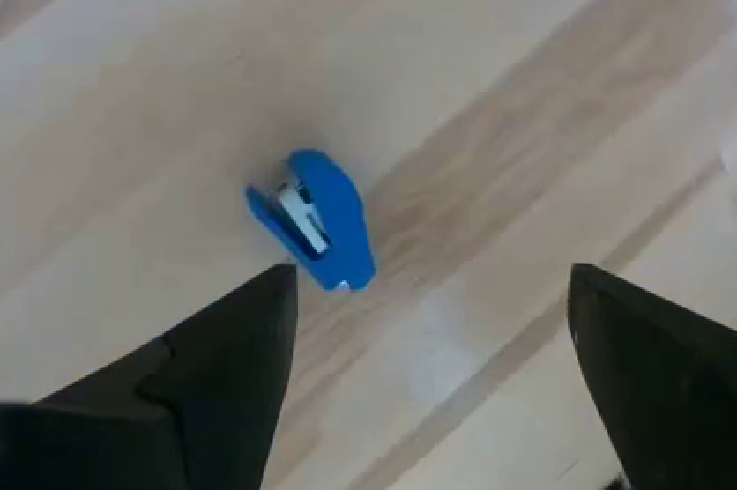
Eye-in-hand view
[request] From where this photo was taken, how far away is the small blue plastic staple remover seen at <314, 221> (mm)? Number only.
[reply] 147
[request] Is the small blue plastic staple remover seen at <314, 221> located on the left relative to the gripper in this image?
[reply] yes
